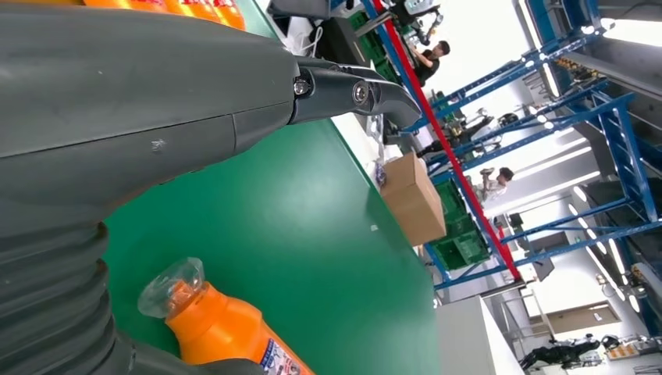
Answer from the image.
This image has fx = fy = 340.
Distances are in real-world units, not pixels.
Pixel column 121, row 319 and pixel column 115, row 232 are 7.6 cm apart.
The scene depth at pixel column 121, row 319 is 27.8 cm.
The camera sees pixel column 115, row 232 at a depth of 30.1 cm.
